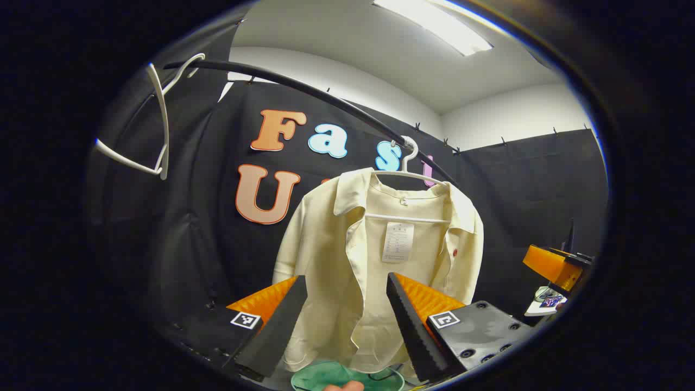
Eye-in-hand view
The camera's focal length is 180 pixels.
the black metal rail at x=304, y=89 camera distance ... 8 inches
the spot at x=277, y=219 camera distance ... 30 inches
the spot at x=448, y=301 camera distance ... 3 inches
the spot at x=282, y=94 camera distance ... 34 inches
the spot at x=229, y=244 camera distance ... 28 inches
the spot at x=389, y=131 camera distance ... 12 inches
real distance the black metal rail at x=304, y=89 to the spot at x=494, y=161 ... 57 inches
